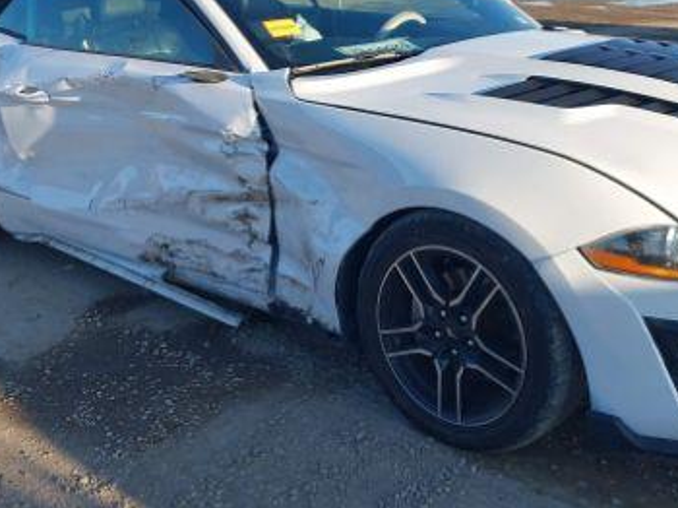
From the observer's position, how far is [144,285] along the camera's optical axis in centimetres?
402

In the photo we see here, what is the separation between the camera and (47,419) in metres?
3.37

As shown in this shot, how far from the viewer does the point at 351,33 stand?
377 centimetres

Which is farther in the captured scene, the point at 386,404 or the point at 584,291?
the point at 386,404

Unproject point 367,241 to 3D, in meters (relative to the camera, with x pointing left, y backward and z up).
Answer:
(-0.09, -3.14, 0.04)

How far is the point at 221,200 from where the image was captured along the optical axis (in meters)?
3.57

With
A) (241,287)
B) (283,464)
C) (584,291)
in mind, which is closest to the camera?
(584,291)

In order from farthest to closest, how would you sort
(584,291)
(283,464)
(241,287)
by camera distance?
(241,287), (283,464), (584,291)

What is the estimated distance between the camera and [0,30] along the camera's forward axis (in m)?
4.65

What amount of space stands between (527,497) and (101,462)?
130 cm

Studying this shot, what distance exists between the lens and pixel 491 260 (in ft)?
9.01

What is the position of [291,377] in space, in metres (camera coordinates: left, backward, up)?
(0.17, -3.57, -0.44)

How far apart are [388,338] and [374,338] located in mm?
51

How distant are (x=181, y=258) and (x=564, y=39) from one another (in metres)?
1.75

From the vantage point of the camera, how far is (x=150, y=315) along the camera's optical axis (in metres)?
4.15

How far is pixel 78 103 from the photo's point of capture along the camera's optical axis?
160 inches

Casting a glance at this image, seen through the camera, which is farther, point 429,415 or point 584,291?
point 429,415

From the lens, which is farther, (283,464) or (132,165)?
(132,165)

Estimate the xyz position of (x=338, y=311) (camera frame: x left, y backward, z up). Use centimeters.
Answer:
(0, -328, -19)

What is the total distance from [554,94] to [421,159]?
1.72 ft

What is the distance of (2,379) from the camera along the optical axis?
368 centimetres

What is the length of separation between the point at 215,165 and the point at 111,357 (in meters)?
0.85

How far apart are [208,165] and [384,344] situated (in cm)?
96
